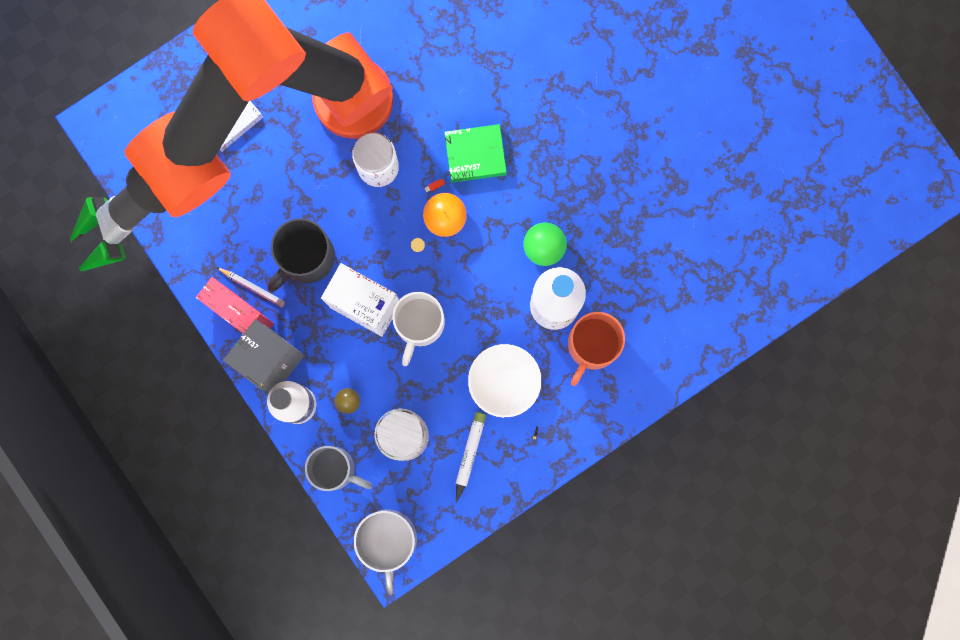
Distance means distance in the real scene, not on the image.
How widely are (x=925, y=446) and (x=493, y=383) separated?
103.5cm

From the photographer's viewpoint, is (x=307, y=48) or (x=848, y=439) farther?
(x=848, y=439)

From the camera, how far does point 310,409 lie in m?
2.693

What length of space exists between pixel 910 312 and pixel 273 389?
137.2 centimetres

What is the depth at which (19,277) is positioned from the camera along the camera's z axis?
3.415 metres

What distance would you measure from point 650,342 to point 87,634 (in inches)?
50.48

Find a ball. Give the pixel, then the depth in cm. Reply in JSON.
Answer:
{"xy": [545, 244], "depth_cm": 272.6}

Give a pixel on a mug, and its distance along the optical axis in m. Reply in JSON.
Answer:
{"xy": [417, 321], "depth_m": 2.779}

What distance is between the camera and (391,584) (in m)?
2.667

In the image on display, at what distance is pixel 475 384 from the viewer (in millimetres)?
2761

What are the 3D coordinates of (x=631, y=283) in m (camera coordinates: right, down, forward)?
(0.236, -0.057, 2.788)

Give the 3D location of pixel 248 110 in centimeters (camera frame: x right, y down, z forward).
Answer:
(-36.0, -32.5, 278.3)

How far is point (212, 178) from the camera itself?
228.9 centimetres

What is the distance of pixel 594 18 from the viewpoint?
282.3 centimetres

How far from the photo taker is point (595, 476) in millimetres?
3382

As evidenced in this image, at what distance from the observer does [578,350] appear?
2775mm

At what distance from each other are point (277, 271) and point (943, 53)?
148.1 cm

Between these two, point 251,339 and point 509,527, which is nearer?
point 251,339

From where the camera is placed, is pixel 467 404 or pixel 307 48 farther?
pixel 467 404
